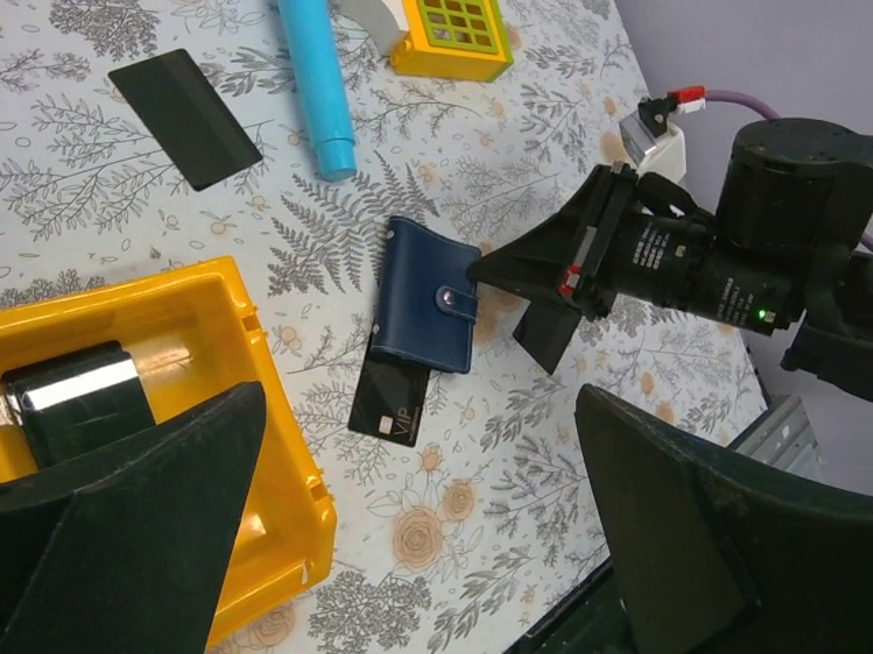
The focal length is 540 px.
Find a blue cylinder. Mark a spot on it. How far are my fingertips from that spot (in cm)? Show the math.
Where the fingertips would meet: at (419, 396), depth ~ 14.9 cm
Blue cylinder: at (307, 27), depth ~ 36.0 cm
Ahead = object depth - fingertip depth = 36.0 - 14.9 = 21.1 cm
Right of the fingertips ~ -7.9 cm
Down from the fingertips ~ -22.5 cm
Total distance = sqrt(ahead**2 + right**2 + down**2) = sqrt(21.1**2 + (-7.9)**2 + (-22.5)**2) = 31.8 cm
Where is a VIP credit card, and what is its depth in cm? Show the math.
Location: (392, 384)
Edges: (380, 437), (400, 360)
Span in the image = sqrt((400 - 380)**2 + (437 - 360)**2) = 80 px
True span ~ 5.6 cm
Distance from the camera = focal length * true span / span in the image = 540 * 5.6 / 80 = 37.8 cm
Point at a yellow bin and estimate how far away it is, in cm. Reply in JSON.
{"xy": [186, 323], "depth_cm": 30.8}
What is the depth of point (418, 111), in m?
0.437
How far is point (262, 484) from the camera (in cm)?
30.6
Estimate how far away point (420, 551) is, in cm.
36.6
